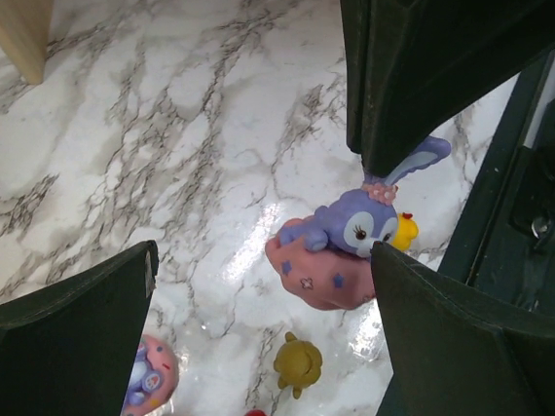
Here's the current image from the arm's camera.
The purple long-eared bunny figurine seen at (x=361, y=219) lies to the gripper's right.
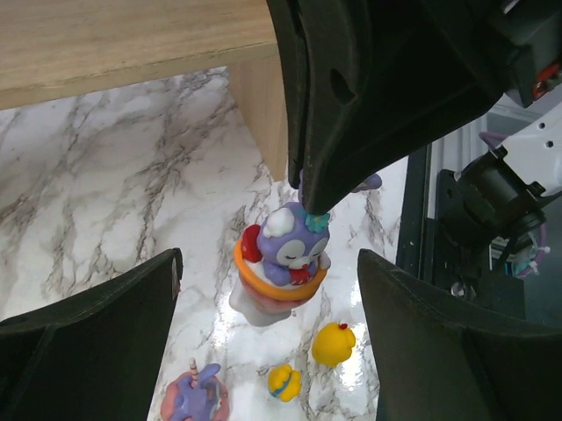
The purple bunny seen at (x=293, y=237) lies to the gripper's right.
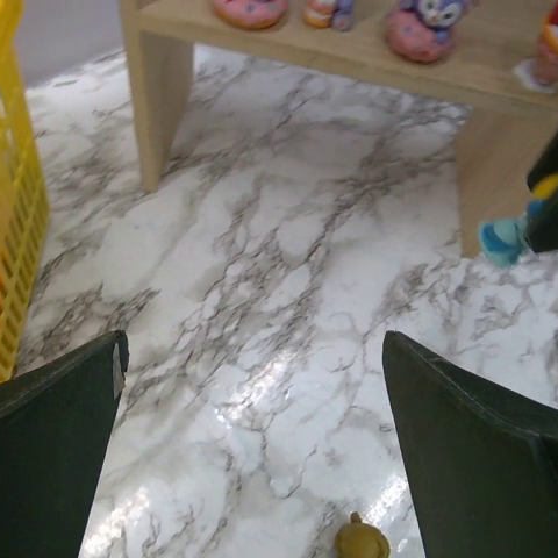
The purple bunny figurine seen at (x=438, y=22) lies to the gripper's right.
